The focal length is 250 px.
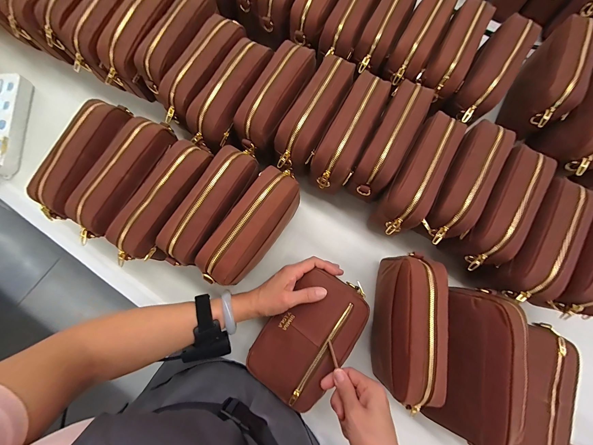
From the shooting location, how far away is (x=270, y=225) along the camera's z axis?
1.227ft

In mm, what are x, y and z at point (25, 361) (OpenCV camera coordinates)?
(-254, 130, 238)

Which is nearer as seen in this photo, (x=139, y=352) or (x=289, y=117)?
(x=139, y=352)

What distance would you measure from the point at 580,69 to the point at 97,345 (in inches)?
31.26

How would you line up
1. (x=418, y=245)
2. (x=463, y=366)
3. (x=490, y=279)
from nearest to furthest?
1. (x=463, y=366)
2. (x=490, y=279)
3. (x=418, y=245)

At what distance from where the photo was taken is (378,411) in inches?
11.80

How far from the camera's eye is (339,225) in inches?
19.37

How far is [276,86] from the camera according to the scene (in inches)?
15.95

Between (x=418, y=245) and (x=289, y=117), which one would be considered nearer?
(x=289, y=117)

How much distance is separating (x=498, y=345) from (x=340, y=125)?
0.368 meters

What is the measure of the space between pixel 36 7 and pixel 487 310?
0.862 meters

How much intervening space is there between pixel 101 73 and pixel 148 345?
19.12 inches

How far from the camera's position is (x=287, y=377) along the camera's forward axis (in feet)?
1.202

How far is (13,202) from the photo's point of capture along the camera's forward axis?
1.661 ft

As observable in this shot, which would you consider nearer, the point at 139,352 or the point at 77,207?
the point at 139,352

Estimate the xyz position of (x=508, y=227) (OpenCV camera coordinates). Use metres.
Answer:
(0.300, 0.006, 0.358)

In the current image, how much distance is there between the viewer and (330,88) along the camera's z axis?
0.402 meters

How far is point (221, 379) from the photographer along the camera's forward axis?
35.2 cm

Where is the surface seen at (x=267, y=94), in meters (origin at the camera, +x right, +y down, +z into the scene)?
(-0.047, -0.201, 0.400)

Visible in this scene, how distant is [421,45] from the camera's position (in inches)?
16.72

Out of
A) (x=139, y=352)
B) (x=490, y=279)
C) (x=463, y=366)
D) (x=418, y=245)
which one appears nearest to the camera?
(x=139, y=352)

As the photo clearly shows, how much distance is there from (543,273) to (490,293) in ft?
0.223

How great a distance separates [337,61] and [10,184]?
26.24 inches
